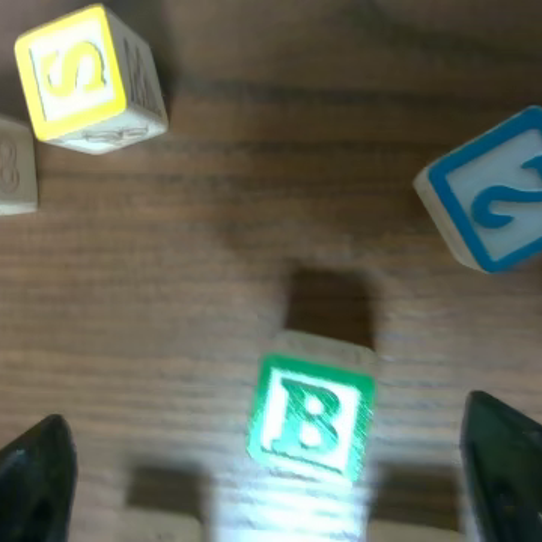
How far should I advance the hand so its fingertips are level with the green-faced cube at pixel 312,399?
~1.1 inches.

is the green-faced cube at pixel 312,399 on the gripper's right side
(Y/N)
Y.

